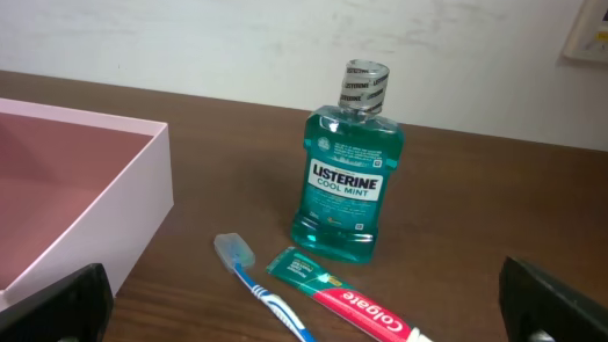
[INFO] the toothpaste tube vertical offset from gripper line, gripper frame (cm; count up as positive): -14.9
[INFO] the toothpaste tube lateral offset from jaws (cm; use signs: + is right): +3.3
[INFO] the toothbrush left-right offset relative to the gripper (cm; use signs: + is right): -5.3
[INFO] the teal mouthwash bottle left or right of hand: right
[INFO] camera depth of the toothpaste tube (cm): 28.1
